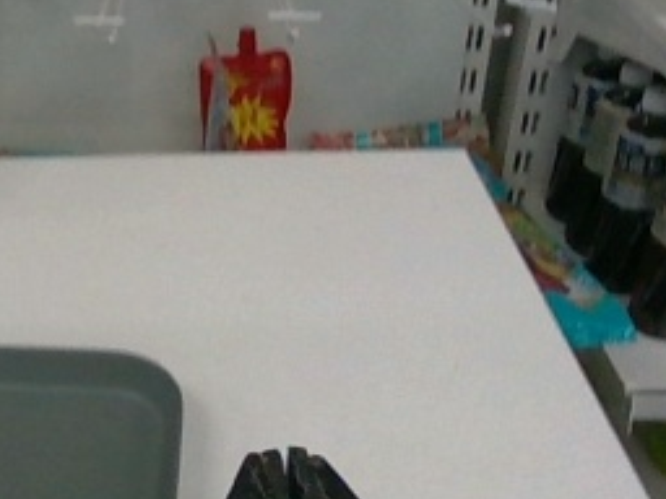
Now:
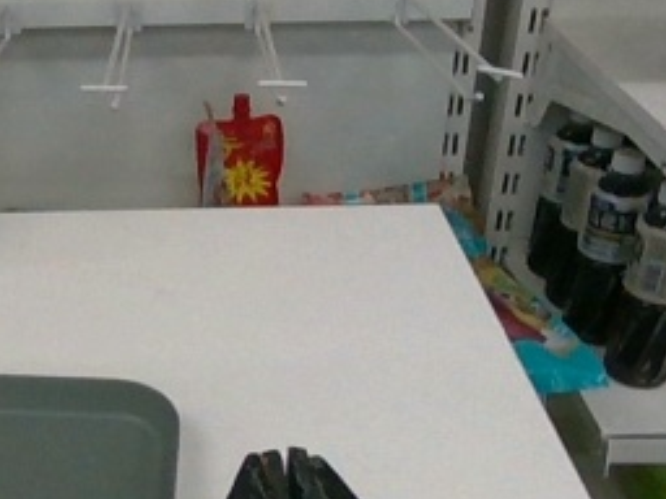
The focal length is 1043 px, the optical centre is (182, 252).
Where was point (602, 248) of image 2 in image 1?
[629, 193]
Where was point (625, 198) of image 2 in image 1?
[655, 140]
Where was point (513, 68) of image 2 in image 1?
[538, 0]
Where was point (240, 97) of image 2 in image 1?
[246, 31]
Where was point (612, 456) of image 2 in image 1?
[635, 412]
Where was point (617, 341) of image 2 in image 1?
[643, 291]
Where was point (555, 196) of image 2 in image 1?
[578, 136]
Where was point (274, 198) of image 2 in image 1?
[281, 140]
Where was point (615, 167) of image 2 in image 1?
[645, 107]
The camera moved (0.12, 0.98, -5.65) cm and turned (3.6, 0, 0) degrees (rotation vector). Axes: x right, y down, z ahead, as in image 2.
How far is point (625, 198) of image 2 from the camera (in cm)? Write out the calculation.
Match in image 1: (655, 140)
Lens distortion: small
Corrected for the turn = (655, 140) rotated by (-3.6, 0, 0) degrees = (653, 206)
Shift in x = 653 - 625 = 28 px
Pixels from centre = 653 - 182 = 471 px
Depth = (focal length * move right - pixels from centre * move ahead) / shift = (1043 * 0.12 - 471 * (-5.65)) / 28 = (125.16 - (-2661.15)) / 28 = 2786.31 / 28 = 99.5 cm
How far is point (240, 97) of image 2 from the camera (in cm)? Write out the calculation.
Match in image 1: (246, 31)
Lens distortion: small
Corrected for the turn = (246, 31) rotated by (-3.6, 0, 0) degrees = (245, 99)
Shift in x = 245 - 240 = 5 px, too small to triangulate
Depth ≈ 111.1 cm
